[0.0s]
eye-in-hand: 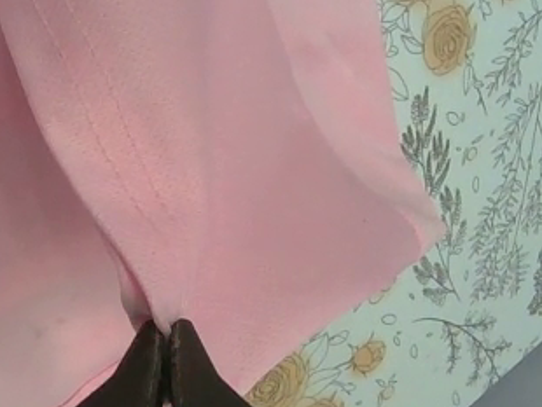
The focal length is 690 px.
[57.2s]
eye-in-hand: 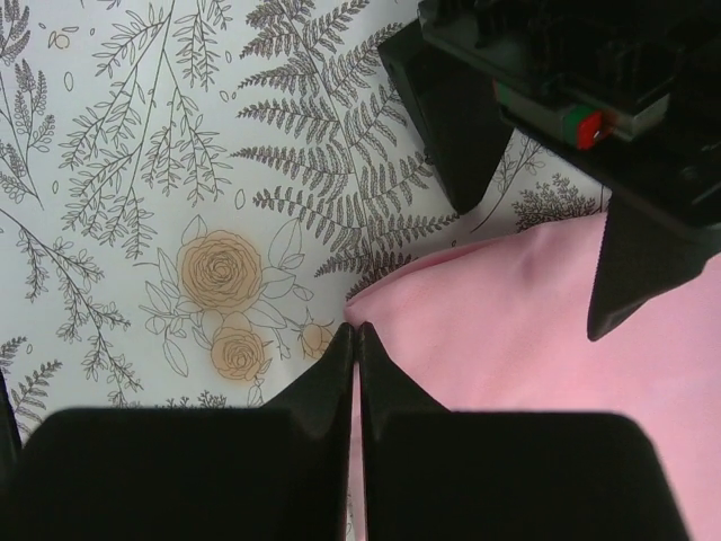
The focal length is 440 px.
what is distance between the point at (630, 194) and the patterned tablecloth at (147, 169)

It's about 19.2 cm.

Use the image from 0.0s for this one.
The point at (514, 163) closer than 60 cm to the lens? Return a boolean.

True

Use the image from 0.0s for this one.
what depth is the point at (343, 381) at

32.0 cm from the camera.

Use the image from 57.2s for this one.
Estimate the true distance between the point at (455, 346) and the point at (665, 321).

10.5 cm

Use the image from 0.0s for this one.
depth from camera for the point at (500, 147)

Estimated at 33.2 cm.

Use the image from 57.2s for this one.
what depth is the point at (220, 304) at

Roughly 21.3 cm from the viewpoint.

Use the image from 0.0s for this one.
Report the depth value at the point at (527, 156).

Around 34.5 cm.

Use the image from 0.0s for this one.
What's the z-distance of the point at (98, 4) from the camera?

About 15.2 cm from the camera.

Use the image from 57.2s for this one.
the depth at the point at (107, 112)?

Depth: 19.7 cm.

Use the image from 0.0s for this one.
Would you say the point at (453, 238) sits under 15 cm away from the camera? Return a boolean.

False

